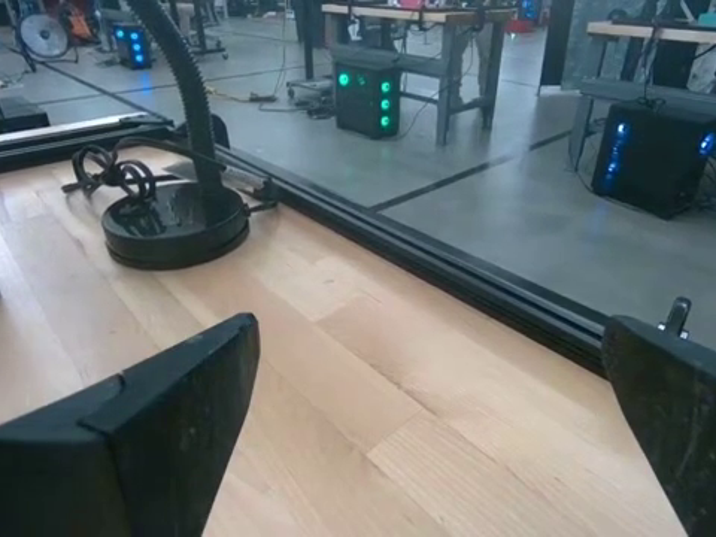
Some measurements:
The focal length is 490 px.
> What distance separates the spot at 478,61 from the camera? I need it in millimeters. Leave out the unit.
3669
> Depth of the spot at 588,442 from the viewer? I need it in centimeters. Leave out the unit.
26.1
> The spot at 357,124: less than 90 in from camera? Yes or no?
No.
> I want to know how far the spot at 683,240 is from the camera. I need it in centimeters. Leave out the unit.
209.4
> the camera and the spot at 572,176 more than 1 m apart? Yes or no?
Yes.
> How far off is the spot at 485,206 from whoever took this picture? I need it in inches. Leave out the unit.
94.8
